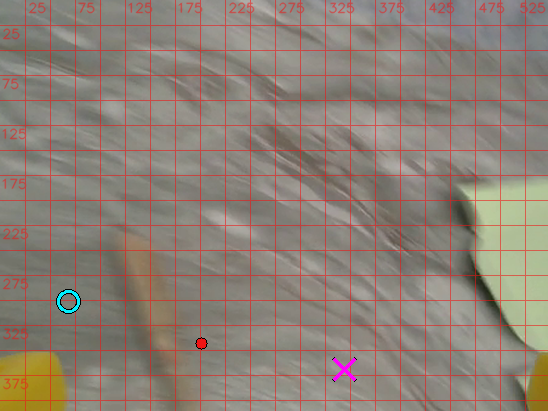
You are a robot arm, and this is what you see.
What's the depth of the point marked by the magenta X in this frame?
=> 272 millimeters
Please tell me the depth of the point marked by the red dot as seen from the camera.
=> 252 millimeters
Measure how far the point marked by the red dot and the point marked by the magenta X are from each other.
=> 84 millimeters
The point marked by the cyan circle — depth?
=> 241 millimeters
